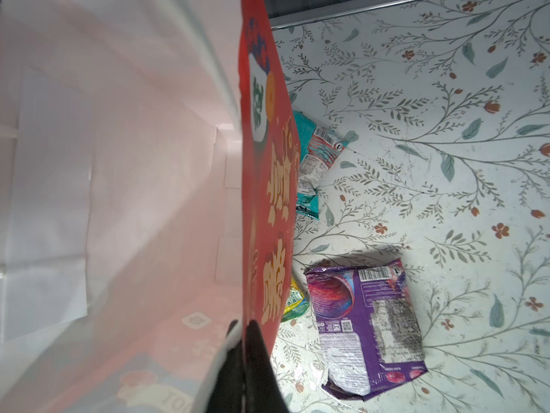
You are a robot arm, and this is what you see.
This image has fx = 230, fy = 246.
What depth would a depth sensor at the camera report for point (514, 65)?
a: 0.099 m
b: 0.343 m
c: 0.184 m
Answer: b
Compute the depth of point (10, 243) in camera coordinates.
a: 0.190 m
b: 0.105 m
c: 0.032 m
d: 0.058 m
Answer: b
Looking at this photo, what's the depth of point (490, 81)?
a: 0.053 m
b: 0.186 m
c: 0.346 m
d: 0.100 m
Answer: c
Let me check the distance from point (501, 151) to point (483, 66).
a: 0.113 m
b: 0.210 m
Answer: a
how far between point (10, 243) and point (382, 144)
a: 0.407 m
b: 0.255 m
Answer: a
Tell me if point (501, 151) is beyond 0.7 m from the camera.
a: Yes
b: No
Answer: b
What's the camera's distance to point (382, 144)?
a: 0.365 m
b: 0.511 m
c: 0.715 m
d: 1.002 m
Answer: a
